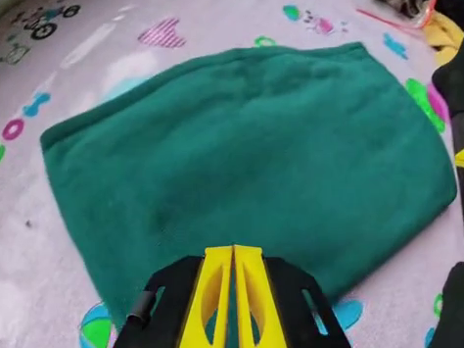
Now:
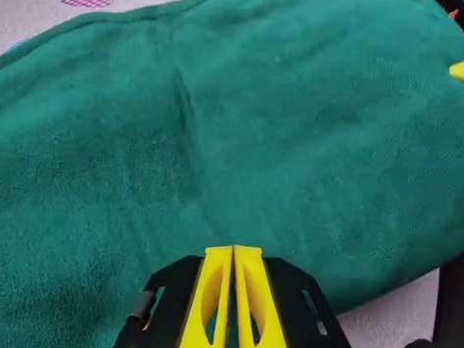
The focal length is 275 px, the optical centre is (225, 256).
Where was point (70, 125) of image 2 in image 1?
[229, 148]
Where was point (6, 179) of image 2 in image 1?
[194, 189]
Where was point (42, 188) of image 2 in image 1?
[226, 193]
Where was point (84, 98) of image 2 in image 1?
[229, 128]
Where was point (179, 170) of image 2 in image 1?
[306, 171]
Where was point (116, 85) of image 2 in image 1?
[247, 117]
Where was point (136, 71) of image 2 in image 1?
[254, 105]
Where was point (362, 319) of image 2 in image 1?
[420, 255]
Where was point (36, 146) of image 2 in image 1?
[210, 164]
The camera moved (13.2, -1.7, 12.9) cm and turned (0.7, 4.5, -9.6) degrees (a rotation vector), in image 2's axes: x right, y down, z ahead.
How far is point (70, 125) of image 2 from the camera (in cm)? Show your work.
Same point in image 1: (229, 148)
Lens distortion: too large to triangulate
Depth by eye ~ 19.8 cm
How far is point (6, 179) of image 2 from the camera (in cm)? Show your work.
Same point in image 1: (194, 189)
Lens distortion: too large to triangulate
Depth by eye ~ 17.8 cm
